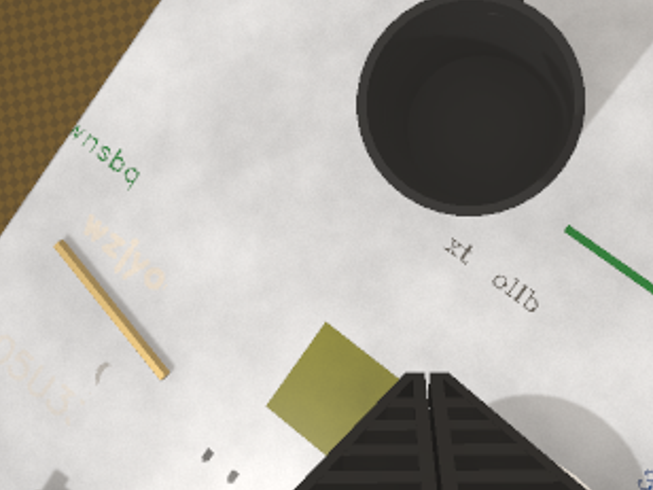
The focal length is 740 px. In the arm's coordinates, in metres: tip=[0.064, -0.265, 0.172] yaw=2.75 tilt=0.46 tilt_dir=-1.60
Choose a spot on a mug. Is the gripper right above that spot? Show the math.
Mug: pixel (473, 94)
Spot straight below the gripper: (467, 293)
Gap right in the picture ≈ 0.004 m
Gap up in the picture ≈ 0.082 m
Picture right, in the arm's axes = (cos(yaw), sin(yaw)) = (cos(2.75), sin(2.75)) = (-0.924, 0.382)
Picture up, in the arm's axes = (-sin(yaw), cos(yaw)) = (-0.382, -0.924)
Move = gap right · picture right + gap up · picture up = 0.004 · (-0.924, 0.382) + 0.082 · (-0.382, -0.924) = (-0.035, -0.074) m
New position = tip + move = (0.064, -0.265) + (-0.035, -0.074) = (0.029, -0.339) m
Distance to move = √((-0.035)² + (-0.074)²) = 0.082 m
Lined up (within 0.02 m)? 0.082 ≥ 0.02, so no
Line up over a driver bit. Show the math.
Driver bit: pixel (113, 310)
Spot straight below the gripper: (467, 293)
Gap right in the picture ≈ -0.154 m
Gap up in the picture ≈ -0.010 m
Picture right, in the arm's axes = (cos(yaw), sin(yaw)) = (cos(2.75), sin(2.75)) = (-0.924, 0.382)
Picture up, in the arm's axes = (-sin(yaw), cos(yaw)) = (-0.382, -0.924)
Move = gap right · picture right + gap up · picture up = -0.154 · (-0.924, 0.382) + (-0.010) · (-0.382, -0.924) = (0.146, -0.050) m
New position = tip + move = (0.064, -0.265) + (0.146, -0.050) = (0.210, -0.315) m
Distance to move = √(0.146² + (-0.050)²) = 0.154 m
Lined up before the move (within 0.02 m)? 0.154 ≥ 0.02, so no
